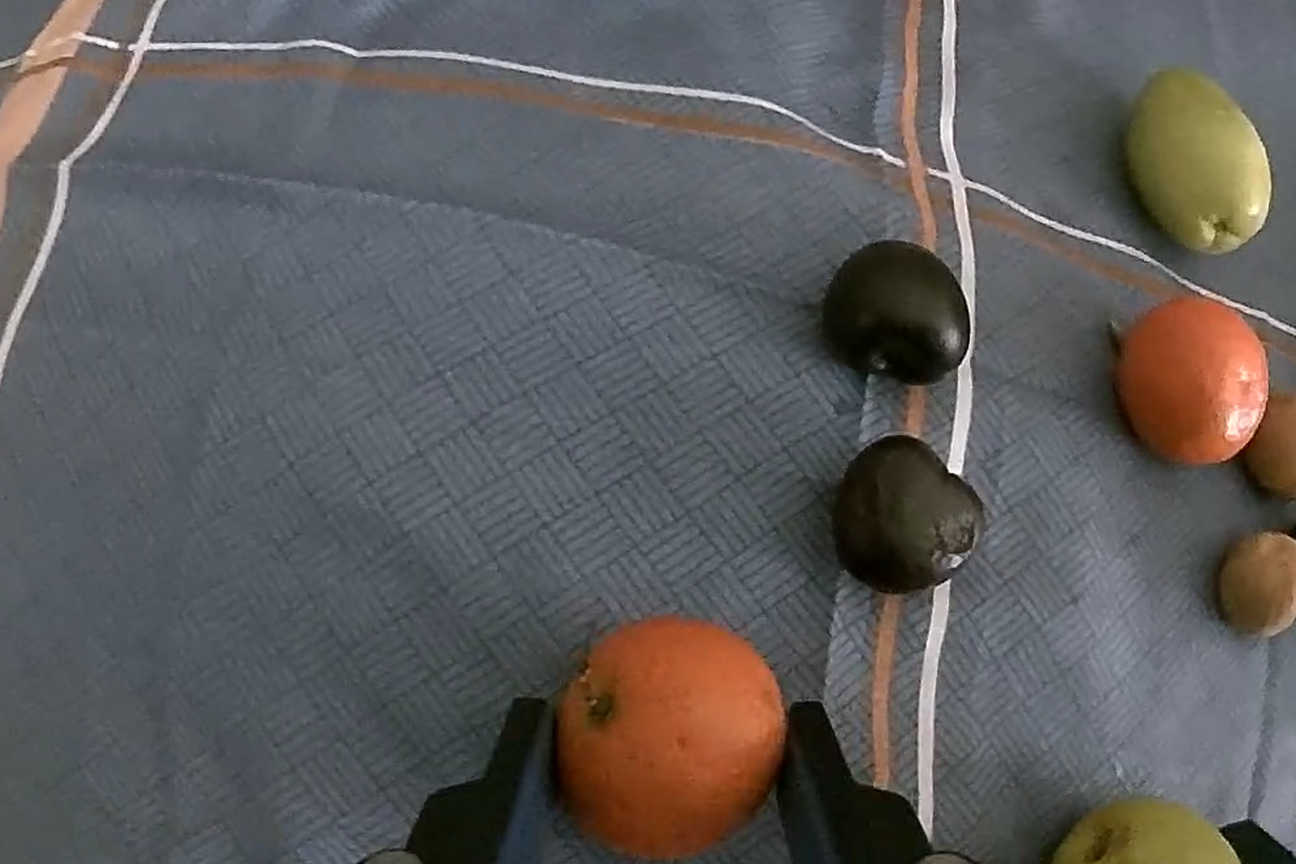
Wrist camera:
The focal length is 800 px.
In a horizontally flipped, selfie-style version of this photo, is the green fruit near [1197, 156] on the right or left?
[1] left
[2] right
Answer: 1
Hit the green fruit near [1197, 156] sideways toward the farthest side edge of the frame. Which way is that, right or left?
[1] left
[2] right
Answer: 1
If the photo were a map with north at the top, would the green fruit near [1197, 156] be south of the orange near [670, 724]?
[1] no
[2] yes
Answer: 1
